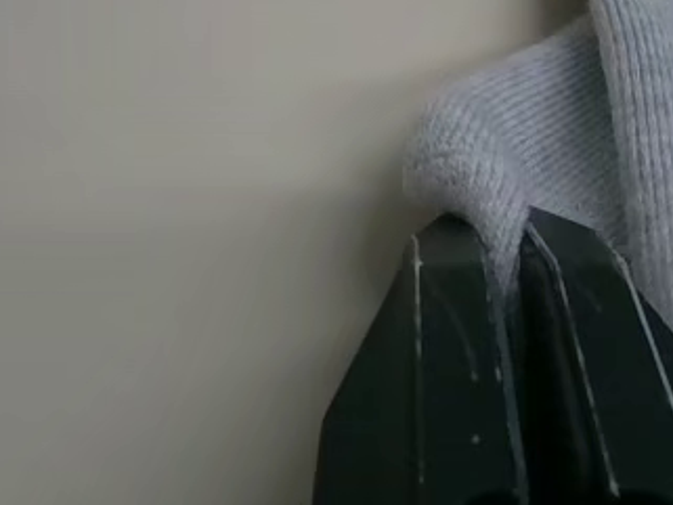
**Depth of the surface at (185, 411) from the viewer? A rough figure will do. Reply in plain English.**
9 centimetres from the camera.

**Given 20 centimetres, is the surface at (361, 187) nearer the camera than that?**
Yes

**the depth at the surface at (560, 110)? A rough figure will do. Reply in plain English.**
It's about 11 centimetres away.

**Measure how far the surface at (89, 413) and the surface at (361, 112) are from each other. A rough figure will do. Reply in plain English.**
About 5 centimetres apart.

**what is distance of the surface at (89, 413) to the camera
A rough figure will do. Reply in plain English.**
I'd estimate 9 centimetres.

